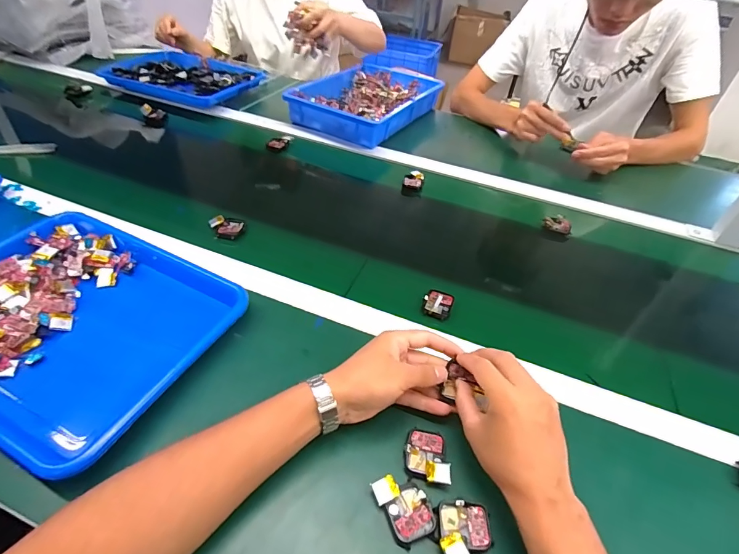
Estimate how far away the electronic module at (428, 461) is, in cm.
38.5
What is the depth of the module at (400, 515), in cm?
35.5
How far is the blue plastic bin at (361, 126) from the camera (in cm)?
98.1
